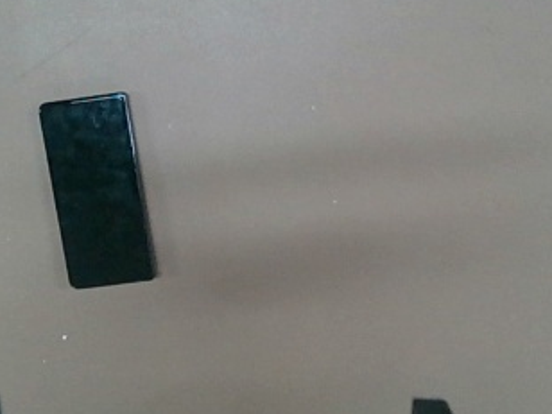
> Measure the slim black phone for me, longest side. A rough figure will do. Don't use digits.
One hundred fifty-six millimetres.
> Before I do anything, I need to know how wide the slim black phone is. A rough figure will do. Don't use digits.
Seventy-two millimetres.
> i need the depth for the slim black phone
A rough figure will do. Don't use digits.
Five hundred sixty-six millimetres.
